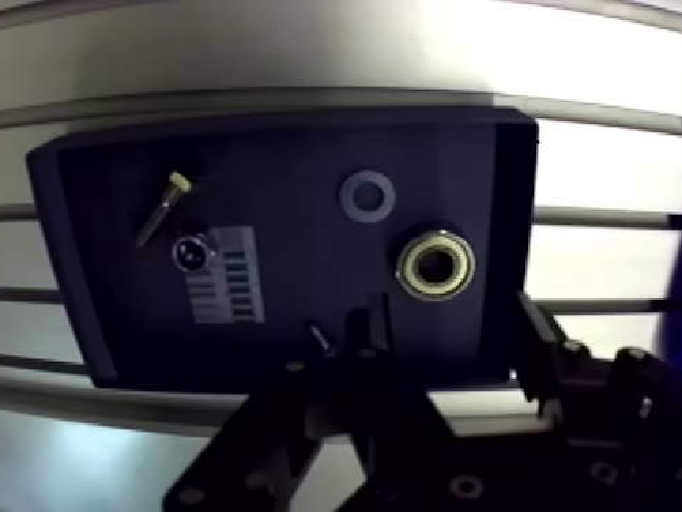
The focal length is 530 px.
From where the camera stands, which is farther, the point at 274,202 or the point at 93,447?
the point at 93,447

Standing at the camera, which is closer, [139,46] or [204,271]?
[139,46]

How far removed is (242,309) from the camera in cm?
24.8

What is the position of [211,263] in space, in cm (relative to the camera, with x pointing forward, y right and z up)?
(23.6, -5.9, -0.3)

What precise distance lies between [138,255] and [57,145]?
6.7 centimetres

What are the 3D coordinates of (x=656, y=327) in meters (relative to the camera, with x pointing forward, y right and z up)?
(0.255, 0.179, -0.040)

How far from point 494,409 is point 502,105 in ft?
0.562

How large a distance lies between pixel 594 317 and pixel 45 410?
330mm

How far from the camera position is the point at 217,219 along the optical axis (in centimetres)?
22.8

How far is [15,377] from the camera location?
11.28 inches

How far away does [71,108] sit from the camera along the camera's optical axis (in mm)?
215

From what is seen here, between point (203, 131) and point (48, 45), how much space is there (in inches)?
3.75

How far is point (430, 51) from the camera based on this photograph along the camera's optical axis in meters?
0.200

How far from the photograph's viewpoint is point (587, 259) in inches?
9.40

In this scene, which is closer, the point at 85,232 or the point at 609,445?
the point at 609,445

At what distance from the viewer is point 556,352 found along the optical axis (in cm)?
13.2

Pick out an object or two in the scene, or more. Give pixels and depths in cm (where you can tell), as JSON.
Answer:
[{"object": "round metal bearing", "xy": [436, 263], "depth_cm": 23.2}, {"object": "tiny screw", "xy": [319, 337], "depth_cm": 25.0}, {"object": "white label", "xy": [233, 273], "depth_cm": 23.9}, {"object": "dark rectangular tray", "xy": [281, 155], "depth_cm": 21.6}, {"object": "flat grey ring", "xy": [368, 195]}, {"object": "bolt", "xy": [164, 206], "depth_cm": 21.2}]

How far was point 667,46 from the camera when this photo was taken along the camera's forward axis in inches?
7.49
